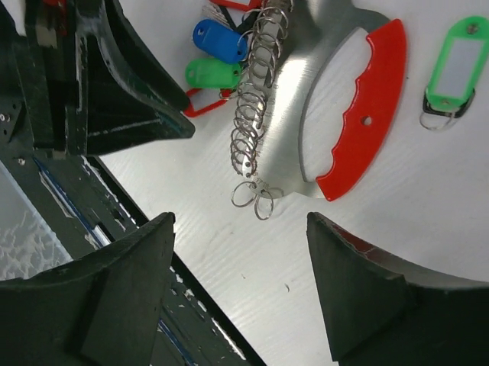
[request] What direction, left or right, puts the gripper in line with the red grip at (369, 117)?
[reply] I'd say right.
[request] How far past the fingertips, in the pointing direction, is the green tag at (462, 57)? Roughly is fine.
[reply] The green tag at (462, 57): 7 cm.
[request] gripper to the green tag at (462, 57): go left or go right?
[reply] From what I can see, right.
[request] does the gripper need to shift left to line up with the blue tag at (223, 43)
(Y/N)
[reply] Y.
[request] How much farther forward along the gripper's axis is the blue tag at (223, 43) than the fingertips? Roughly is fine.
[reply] The blue tag at (223, 43) is 13 cm ahead.
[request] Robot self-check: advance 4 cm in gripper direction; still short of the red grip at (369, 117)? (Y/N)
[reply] Y.
